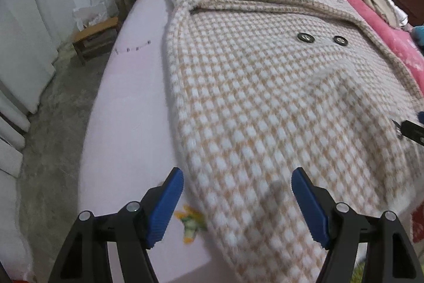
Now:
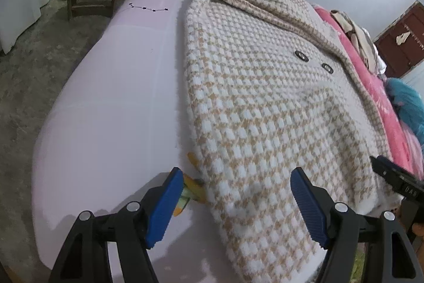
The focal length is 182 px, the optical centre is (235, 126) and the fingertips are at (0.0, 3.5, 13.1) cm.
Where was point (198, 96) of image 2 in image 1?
[185, 132]
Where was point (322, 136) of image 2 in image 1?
[339, 131]
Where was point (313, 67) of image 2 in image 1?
[321, 47]
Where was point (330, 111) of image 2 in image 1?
[346, 98]
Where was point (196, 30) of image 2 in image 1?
[176, 57]
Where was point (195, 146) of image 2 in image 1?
[190, 183]
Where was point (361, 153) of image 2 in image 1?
[389, 142]
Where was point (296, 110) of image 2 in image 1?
[300, 112]
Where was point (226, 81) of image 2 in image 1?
[216, 103]
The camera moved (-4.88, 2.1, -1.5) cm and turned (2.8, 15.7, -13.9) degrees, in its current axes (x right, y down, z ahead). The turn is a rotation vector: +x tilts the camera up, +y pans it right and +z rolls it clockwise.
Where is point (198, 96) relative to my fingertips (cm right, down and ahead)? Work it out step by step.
Same point in image 1: (185, 132)
Lens distortion: small
Without the rotation = (185, 132) rotated by (-2.8, -15.7, 13.9) degrees = (125, 122)
Disparity in x = 125 - 198 = -73 px
Pixels from centre = 125 - 235 = -110 px
Depth = (focal length * move right - pixels from centre * move ahead) / disparity = (182 * (-4.88) - (-110) * (-1.5)) / (-73) = (-888.16 - 165) / (-73) = -1053.16 / (-73) = 14.4 cm
Right of the camera = (x - centre x) * depth / focal length = (198 - 235) * 14.4 / 182 = -2.9 cm
Down from the camera = (y - centre y) * depth / focal length = (96 - 126) * 14.4 / 182 = -2.4 cm
Offset = (right, down, depth) - fingertips = (-2.9, -2.4, 14.4) - (0.0, 3.5, 13.1) = (-2.9, -5.9, 1.3) cm
If I closed now, would that point be between the fingertips? no
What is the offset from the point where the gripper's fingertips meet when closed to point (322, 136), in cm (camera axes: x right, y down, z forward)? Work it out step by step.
Same point in image 1: (339, 131)
Lens distortion: large, but it has little effect on this depth
Without the rotation = (339, 131) rotated by (-2.8, -15.7, 13.9) degrees = (277, 156)
Disparity in x = 277 - 322 = -45 px
Pixels from centre = 277 - 235 = 42 px
Depth = (focal length * move right - pixels from centre * move ahead) / disparity = (182 * (-4.88) - 42 * (-1.5)) / (-45) = (-888.16 - (-63)) / (-45) = -825.16 / (-45) = 18.3 cm
Right of the camera ~ 9.6 cm
Down from the camera ~ 1.1 cm
Offset = (right, down, depth) - fingertips = (9.6, 1.1, 18.3) - (0.0, 3.5, 13.1) = (9.6, -2.4, 5.2) cm
If I closed now, would that point be between the fingertips? no
